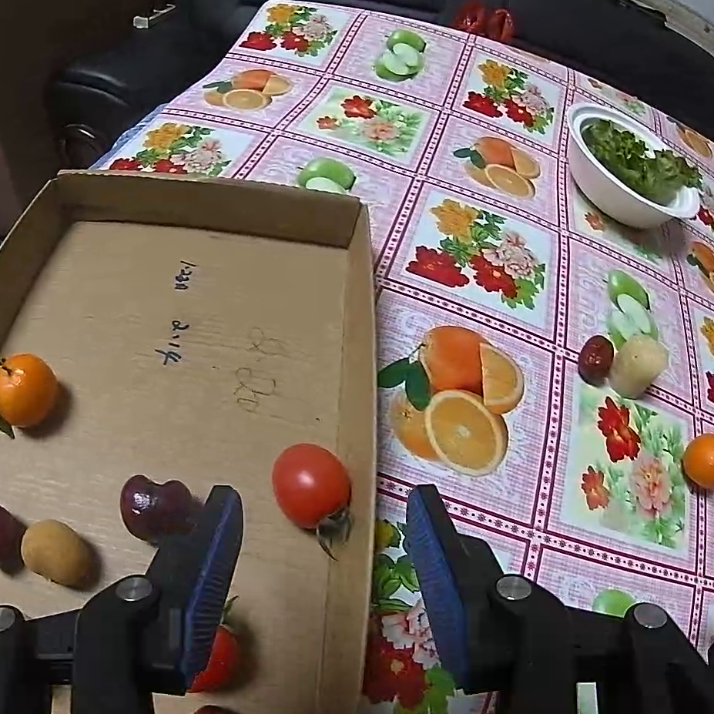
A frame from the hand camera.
**Question:** If the tomato at 310,484 were mistakenly moved to exactly where the pale yellow chunk is, would it shift to the left or right?
**Answer:** Right.

**Question:** If the tomato at 310,484 were stacked directly on top of the pale yellow chunk, which way would the tomato at 310,484 have to shift sideways in the image: right or left?
**Answer:** Right.

